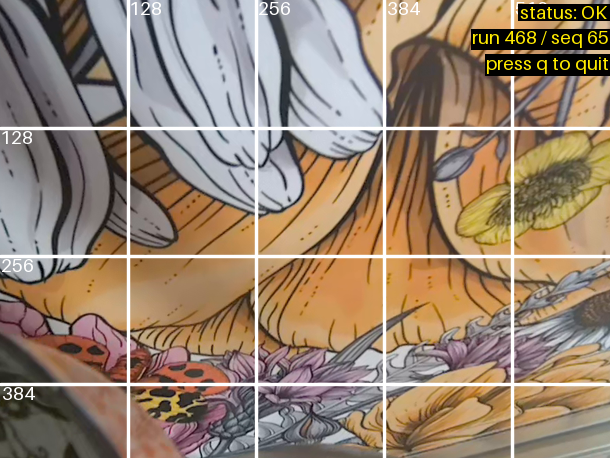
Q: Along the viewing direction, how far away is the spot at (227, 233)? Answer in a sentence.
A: The spot at (227, 233) sits 0.212 meters from the camera.
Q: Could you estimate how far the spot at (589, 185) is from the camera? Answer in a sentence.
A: Measured from the camera, the spot at (589, 185) is 0.248 meters away.
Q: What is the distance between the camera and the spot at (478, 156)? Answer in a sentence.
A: The estimated depth of the spot at (478, 156) from the camera is 0.218 meters.
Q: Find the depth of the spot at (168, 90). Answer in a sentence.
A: Judging by eye, the spot at (168, 90) is 0.159 meters from the camera.
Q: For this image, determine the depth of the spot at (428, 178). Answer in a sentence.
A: From where the picture was taken, the spot at (428, 178) is about 0.219 meters away.
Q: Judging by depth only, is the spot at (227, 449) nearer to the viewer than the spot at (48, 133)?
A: no
